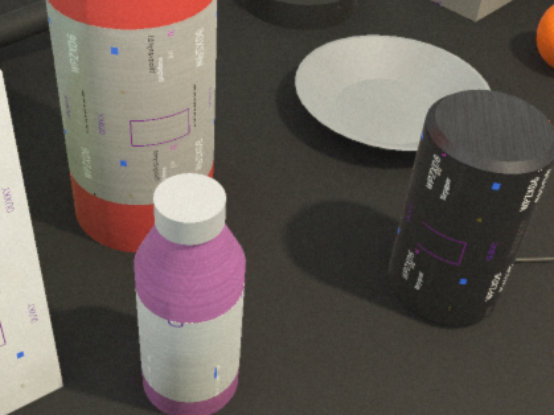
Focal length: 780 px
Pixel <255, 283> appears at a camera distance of 464 mm.
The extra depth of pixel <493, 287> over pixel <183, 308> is 94 mm.
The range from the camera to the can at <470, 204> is 384 mm.
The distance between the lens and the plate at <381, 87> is 612 mm.
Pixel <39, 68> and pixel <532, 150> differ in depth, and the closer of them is pixel <532, 150>.
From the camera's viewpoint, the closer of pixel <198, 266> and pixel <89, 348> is pixel <198, 266>.
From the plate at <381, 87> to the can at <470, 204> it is 246 mm.
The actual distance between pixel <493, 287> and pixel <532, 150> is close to 90 mm.
